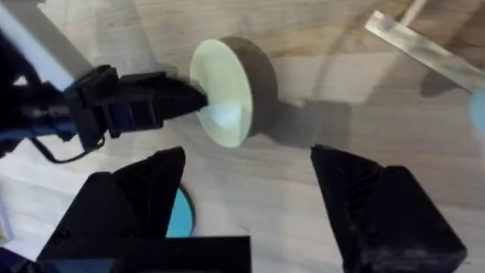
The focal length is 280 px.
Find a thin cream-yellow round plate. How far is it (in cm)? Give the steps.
Location: (217, 72)
Endpoints: (212, 40), (233, 146)
Size in the image = √((233 − 212)² + (146 − 40)²) = 108 px
Actual size ≈ 11.4 cm
Distance from the camera = focal length × actual size / size in the image = 280 × 11.4 / 108 = 29.6 cm
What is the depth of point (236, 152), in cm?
33.7
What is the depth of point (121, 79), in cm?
32.3
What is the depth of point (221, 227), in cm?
38.0
